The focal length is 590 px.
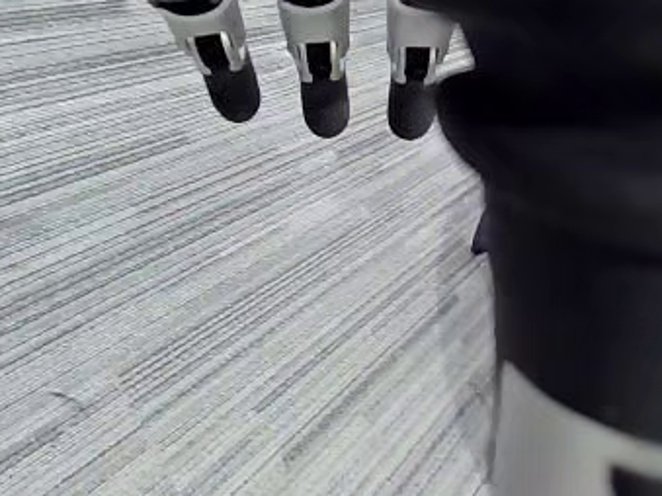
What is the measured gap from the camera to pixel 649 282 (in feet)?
0.197

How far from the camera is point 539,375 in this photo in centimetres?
7.1

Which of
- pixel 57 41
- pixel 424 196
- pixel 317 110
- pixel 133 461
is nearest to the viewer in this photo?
pixel 317 110

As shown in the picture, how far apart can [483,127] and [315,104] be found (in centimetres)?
11.8

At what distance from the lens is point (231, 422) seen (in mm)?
620

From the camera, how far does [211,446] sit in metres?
0.601

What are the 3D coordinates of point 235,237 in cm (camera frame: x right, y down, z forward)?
(-11.2, -1.3, 69.4)

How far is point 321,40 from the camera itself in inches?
5.93

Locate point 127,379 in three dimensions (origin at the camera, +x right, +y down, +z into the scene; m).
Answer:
(-0.193, 0.125, 0.572)

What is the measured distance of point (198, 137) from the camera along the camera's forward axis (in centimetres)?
71.1

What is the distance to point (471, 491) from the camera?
0.800 m

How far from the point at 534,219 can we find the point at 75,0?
742 mm

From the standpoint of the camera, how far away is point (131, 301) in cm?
59.6

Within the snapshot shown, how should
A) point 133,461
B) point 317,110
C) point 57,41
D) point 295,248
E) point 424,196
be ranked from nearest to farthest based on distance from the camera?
point 317,110
point 133,461
point 57,41
point 295,248
point 424,196

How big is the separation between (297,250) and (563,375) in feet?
2.227

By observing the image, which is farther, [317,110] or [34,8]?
[34,8]

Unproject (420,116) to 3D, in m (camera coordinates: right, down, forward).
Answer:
(0.026, -0.038, 0.166)

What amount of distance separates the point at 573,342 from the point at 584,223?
0.048ft

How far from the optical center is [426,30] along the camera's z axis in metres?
0.136

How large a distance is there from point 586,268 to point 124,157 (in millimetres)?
640

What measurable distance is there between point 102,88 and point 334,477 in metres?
0.507

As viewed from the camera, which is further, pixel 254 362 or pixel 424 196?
pixel 424 196
